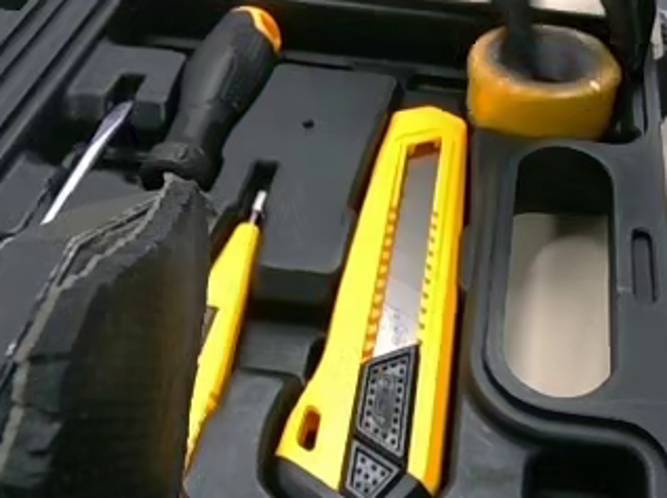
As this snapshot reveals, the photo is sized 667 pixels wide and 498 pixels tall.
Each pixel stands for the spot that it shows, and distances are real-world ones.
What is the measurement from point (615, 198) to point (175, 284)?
158 mm

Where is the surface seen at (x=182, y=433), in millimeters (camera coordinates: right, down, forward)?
(-16, 19, 89)

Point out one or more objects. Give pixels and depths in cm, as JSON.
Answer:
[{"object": "yellow tape roll", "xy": [546, 104], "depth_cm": 23.4}]

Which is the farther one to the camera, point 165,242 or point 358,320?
point 358,320

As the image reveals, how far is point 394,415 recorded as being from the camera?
17.2 cm

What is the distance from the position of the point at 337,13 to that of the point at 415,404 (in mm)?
159

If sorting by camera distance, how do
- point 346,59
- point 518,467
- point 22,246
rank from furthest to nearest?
point 346,59, point 518,467, point 22,246

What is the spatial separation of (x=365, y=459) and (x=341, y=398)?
0.015 metres

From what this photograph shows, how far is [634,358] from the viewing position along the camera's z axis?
0.579 feet

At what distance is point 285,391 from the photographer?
0.185 m

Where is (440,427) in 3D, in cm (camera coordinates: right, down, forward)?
(2.2, 3.7, 17.2)

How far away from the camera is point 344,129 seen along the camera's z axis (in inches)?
9.79

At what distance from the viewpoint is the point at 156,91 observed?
265 mm

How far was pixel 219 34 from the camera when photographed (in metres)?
0.275

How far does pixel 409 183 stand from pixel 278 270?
0.047 m

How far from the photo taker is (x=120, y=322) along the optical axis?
7.2cm

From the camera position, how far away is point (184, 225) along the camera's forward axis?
0.091 meters

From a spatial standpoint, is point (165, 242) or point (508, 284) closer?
point (165, 242)
